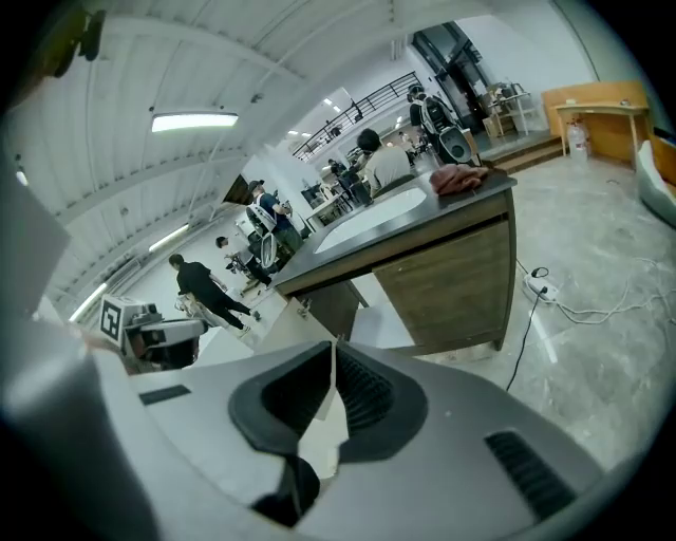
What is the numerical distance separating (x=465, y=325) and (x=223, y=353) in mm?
1857

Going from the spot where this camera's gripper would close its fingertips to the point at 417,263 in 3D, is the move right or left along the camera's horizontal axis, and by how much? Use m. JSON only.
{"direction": "right", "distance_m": 0.220}

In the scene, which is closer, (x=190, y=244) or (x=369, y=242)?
(x=369, y=242)

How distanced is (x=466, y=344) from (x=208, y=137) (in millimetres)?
3730

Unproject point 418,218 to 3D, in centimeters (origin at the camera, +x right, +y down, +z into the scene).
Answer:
(18.4, -10.4, 32.3)

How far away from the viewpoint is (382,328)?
31.68 inches

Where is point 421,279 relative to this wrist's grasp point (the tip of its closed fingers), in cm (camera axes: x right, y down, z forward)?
(24.7, -1.3, 30.5)

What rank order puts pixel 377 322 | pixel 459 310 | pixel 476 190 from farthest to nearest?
1. pixel 377 322
2. pixel 459 310
3. pixel 476 190

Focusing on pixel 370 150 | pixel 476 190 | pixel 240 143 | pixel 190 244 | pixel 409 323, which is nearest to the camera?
pixel 476 190

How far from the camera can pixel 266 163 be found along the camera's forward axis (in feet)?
9.34

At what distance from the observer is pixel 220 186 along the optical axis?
3418mm

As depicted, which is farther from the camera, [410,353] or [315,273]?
[410,353]

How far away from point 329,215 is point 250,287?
9.516 feet

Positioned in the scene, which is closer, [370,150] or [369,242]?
[369,242]

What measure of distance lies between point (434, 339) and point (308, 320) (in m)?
0.53

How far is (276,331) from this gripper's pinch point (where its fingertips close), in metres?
0.50

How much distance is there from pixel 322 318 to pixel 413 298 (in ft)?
1.43

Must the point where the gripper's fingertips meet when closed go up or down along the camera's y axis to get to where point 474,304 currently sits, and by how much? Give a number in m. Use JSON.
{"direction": "down", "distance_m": 0.073}

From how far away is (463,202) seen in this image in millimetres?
268

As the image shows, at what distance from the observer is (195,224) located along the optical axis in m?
3.72

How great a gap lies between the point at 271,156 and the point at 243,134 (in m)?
0.74

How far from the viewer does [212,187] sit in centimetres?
320.3

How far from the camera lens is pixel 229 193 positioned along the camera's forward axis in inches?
152.20

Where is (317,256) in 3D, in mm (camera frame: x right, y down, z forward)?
(-66, -32, 564)

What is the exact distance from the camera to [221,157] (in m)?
2.32

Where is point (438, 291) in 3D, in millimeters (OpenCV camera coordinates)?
(301, 76, 417)

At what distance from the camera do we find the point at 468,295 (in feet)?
1.29
